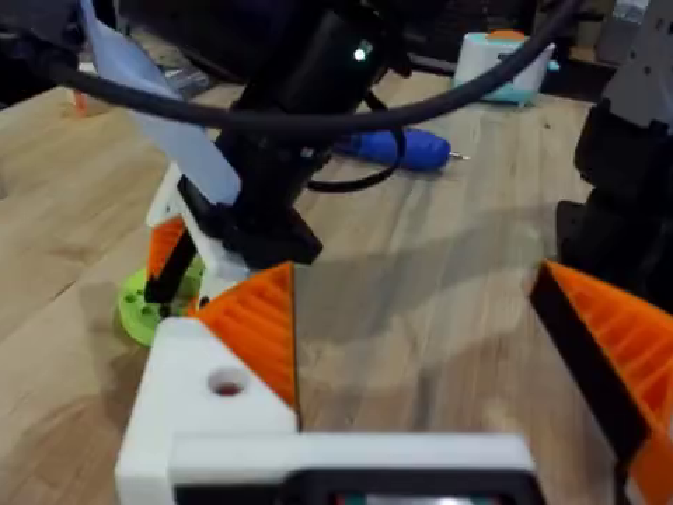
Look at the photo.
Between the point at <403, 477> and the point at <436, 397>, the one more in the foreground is the point at <403, 477>.
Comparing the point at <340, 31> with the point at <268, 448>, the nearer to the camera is the point at <268, 448>.
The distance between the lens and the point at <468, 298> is 44.1 centimeters.
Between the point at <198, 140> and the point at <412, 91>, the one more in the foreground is the point at <198, 140>.
